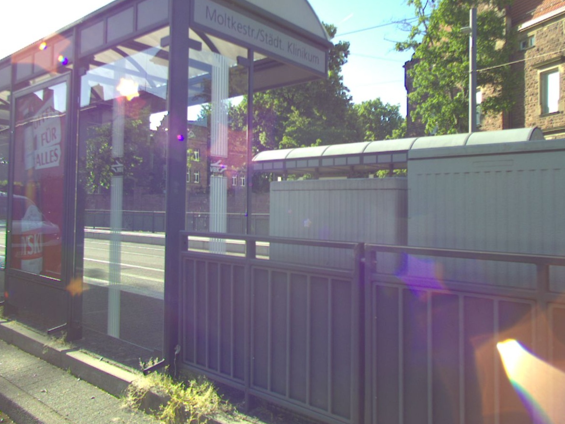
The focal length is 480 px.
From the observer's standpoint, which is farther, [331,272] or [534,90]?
[534,90]

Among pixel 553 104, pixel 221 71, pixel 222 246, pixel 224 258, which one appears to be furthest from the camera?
pixel 553 104

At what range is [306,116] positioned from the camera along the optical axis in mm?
44157

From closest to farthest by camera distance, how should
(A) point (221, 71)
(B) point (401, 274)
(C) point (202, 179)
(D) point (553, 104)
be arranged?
(A) point (221, 71) < (B) point (401, 274) < (D) point (553, 104) < (C) point (202, 179)

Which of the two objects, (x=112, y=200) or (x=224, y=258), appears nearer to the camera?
(x=112, y=200)

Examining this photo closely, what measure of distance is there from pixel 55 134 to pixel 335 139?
118 ft

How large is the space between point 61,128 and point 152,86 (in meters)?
2.23

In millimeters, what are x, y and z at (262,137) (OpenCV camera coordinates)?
(-1827, -6533, 42664)

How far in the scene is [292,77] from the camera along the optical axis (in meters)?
4.76

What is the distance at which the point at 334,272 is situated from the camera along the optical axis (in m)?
11.4

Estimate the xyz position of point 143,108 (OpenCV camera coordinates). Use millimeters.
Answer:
(-1801, -1293, 6066)

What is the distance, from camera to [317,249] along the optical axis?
45.0 ft

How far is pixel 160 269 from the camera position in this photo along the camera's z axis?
11.2 meters

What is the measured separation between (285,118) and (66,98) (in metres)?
40.9

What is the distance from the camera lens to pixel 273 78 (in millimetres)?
4907

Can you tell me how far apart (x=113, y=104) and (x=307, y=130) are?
35507mm

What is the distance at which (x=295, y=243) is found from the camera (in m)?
21.1

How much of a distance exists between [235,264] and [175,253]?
12.2ft

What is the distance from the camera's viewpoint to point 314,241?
16276 mm

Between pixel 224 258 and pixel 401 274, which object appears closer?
pixel 401 274

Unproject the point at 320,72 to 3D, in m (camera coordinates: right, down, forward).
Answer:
(0.36, -1.28, 4.50)

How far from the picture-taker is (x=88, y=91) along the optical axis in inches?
159

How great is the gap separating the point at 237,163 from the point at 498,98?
18150mm
